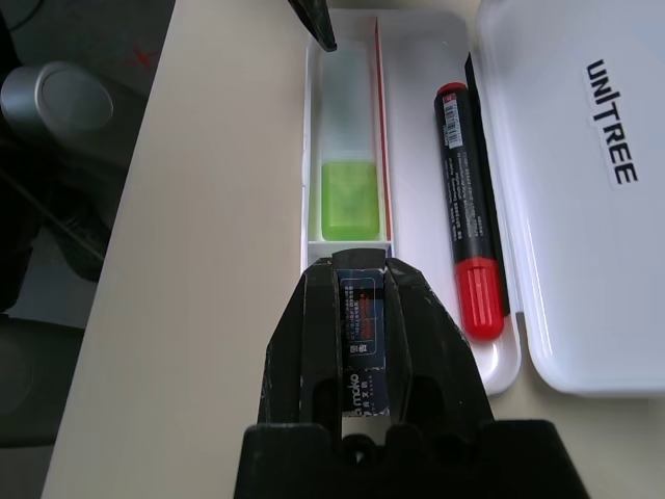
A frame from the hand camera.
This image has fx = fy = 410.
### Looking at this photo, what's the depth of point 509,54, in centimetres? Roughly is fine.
20cm

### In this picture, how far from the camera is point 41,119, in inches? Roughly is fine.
13in

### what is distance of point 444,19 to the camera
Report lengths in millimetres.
233mm

